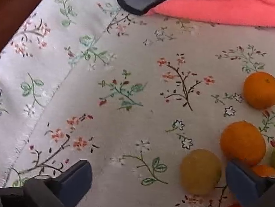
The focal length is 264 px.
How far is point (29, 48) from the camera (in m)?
0.204
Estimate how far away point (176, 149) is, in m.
0.189
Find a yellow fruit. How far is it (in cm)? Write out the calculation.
Pixel: (200, 171)
Opposite edges: (189, 194), (210, 151)
Size in the image = √((210 − 189)² + (194 − 151)²) = 48 px
True size ≈ 3.1 cm
Distance = focal length × true size ÷ size in the image = 264 × 3.1 ÷ 48 = 17.1 cm
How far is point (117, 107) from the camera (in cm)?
20.7
